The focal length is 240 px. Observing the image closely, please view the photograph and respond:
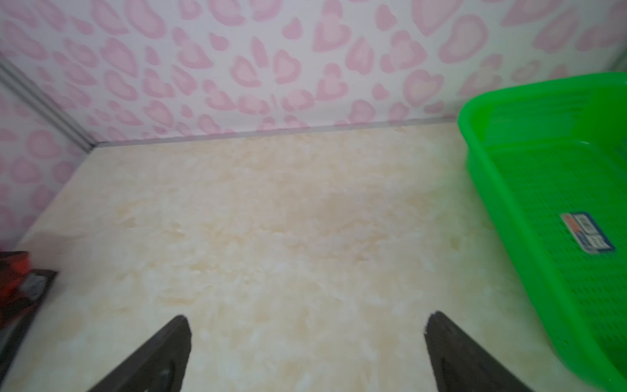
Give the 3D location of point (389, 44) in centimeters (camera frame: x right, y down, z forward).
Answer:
(13.2, -24.8, 41.9)

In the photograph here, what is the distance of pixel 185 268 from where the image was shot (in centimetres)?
40.5

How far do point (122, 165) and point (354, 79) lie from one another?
0.594 m

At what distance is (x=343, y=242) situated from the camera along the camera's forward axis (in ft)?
1.262

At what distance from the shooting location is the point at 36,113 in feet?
1.922

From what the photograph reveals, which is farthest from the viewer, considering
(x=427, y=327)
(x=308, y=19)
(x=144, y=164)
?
(x=144, y=164)

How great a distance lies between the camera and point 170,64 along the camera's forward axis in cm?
48.6

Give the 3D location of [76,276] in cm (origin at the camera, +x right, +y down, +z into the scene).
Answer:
(-43.9, 13.9, 43.3)

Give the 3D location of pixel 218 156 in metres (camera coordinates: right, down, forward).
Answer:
(-0.219, -0.086, 0.546)

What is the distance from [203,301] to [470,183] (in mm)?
461

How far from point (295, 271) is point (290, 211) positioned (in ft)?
0.341

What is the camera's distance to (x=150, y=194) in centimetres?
51.5

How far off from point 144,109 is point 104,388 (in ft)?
2.252

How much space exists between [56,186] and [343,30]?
0.824 meters

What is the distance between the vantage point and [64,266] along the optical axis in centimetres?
44.9

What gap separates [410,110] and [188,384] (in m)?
0.582

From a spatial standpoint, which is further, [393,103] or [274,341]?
[393,103]

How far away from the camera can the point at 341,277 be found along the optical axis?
0.356 m

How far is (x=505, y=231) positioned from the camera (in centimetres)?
32.2

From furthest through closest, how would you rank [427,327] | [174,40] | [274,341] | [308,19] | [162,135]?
[162,135]
[174,40]
[308,19]
[274,341]
[427,327]

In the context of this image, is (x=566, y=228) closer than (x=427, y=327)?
No

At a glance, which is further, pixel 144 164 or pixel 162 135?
pixel 162 135

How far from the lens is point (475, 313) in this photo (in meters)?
0.306
